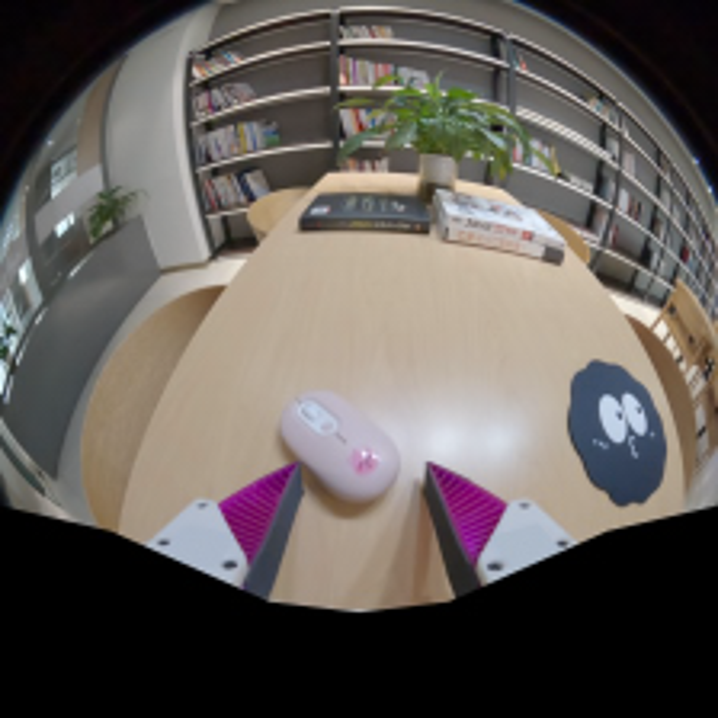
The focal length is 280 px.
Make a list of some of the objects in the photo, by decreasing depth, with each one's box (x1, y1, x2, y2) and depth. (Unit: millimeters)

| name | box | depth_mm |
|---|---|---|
| wooden chair | [247, 186, 308, 240] | 777 |
| wooden chair | [538, 212, 590, 263] | 726 |
| black book | [298, 192, 430, 234] | 493 |
| white book | [436, 208, 564, 263] | 447 |
| white book | [436, 189, 564, 250] | 438 |
| pink computer mouse | [282, 391, 401, 503] | 185 |

